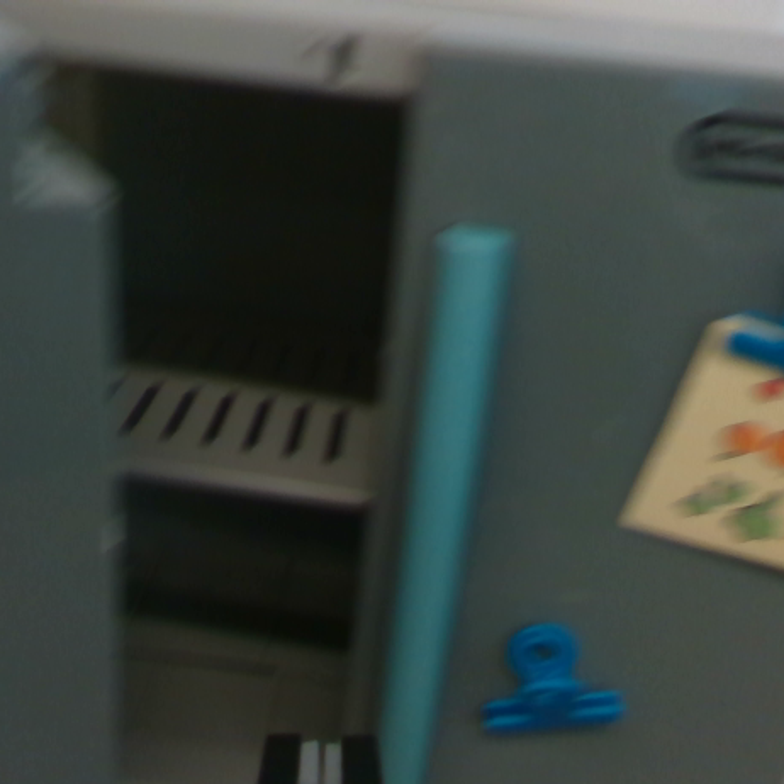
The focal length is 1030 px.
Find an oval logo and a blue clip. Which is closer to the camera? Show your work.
Oval logo: pixel (764, 148), depth ≈ 29.5 cm
Blue clip: pixel (550, 681), depth ≈ 36.2 cm
Compare the depths: 29.5 < 36.2
Closer: oval logo
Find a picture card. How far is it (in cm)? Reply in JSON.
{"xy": [761, 459], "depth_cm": 32.4}
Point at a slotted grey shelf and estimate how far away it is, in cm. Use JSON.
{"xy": [240, 433], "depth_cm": 45.9}
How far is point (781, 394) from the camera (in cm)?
31.4
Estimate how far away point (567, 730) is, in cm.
38.0
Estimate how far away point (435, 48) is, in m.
0.29
